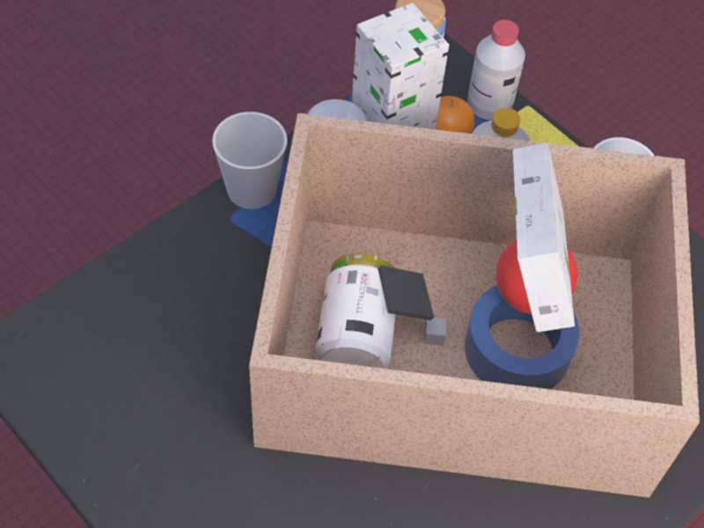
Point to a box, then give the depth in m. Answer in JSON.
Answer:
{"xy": [399, 69], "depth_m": 1.190}

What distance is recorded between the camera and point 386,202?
1.28 meters

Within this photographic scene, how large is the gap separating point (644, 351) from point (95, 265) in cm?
60.1

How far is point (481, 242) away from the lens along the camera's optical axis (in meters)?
1.31

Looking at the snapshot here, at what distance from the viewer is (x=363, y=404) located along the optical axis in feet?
3.47

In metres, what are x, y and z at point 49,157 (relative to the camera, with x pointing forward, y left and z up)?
(2.159, 0.568, 0.201)

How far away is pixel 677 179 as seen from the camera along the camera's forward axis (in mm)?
1164

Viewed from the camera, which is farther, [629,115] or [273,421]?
[629,115]

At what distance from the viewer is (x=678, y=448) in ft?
3.47

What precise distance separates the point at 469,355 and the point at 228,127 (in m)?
0.37

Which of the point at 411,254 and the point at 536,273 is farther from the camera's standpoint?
the point at 411,254

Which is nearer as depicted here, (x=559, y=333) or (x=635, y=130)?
(x=559, y=333)

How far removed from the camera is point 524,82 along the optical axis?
232.0cm

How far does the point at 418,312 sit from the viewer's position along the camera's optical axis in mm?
1183

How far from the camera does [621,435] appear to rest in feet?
3.44

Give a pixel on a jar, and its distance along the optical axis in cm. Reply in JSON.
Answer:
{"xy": [355, 314], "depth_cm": 116.2}

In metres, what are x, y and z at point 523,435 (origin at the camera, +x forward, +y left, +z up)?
(1.072, -0.160, -0.160)

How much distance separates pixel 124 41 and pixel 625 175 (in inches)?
55.52

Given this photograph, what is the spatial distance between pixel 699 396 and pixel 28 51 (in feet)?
5.22
